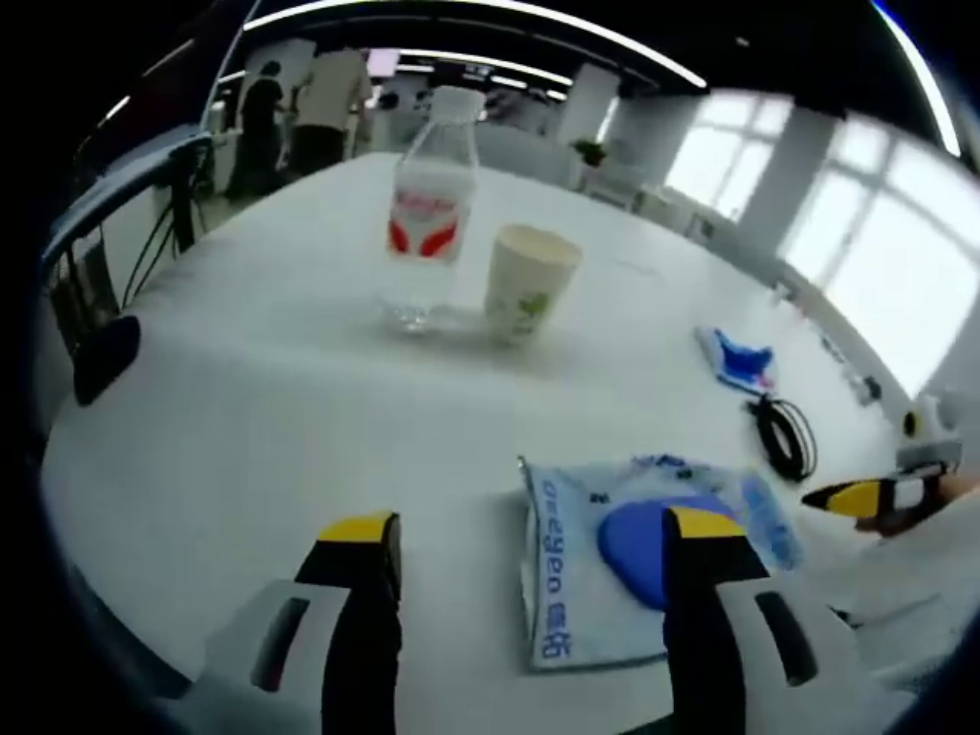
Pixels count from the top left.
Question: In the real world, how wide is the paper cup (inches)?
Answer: 2.1

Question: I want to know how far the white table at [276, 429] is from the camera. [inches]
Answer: 5.8

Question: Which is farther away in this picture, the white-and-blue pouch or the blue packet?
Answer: blue packet

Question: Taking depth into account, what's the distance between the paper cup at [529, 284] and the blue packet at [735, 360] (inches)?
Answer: 12.3

